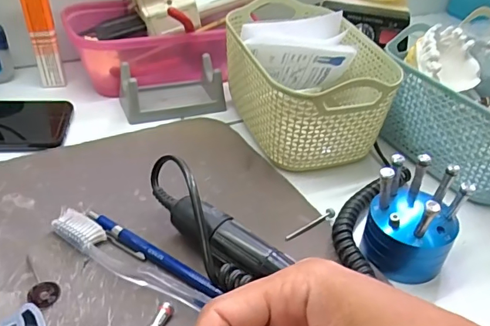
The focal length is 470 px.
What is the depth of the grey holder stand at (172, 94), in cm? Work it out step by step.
Edges: (119, 94), (222, 81)
True span ≈ 10.2 cm
Apparent span = √((222 − 119)² + (94 − 81)²) = 104 px
Distance = focal length × true span ÷ apparent span = 470 × 10.2 ÷ 104 = 46.1 cm
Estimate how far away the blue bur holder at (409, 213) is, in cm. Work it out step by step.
Edges: (431, 157), (384, 276)
True span ≈ 8.6 cm
Apparent span = √((431 − 384)² + (276 − 157)²) = 128 px
Distance = focal length × true span ÷ apparent span = 470 × 8.6 ÷ 128 = 31.6 cm
